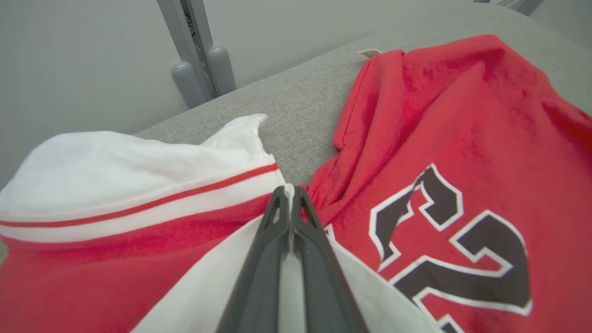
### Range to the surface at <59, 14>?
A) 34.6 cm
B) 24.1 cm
B)

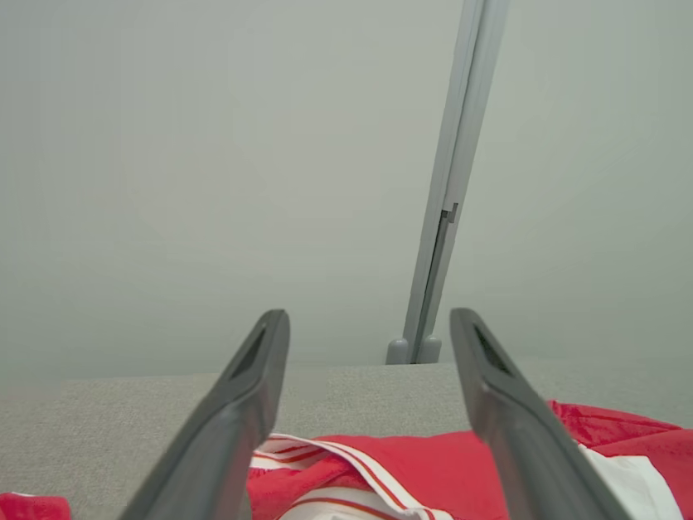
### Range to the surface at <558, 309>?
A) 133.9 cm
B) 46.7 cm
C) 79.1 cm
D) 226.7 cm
C)

